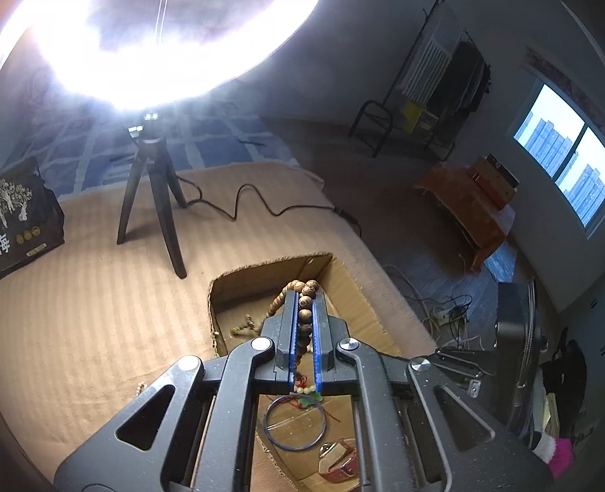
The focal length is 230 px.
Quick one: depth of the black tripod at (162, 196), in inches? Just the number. 8.9
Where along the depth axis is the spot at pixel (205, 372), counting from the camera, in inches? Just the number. 2.7
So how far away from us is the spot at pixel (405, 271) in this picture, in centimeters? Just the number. 94.1
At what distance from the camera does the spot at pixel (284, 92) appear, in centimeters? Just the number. 146.1
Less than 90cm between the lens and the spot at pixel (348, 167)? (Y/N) N
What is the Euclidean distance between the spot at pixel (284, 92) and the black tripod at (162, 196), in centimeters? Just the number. 160.3
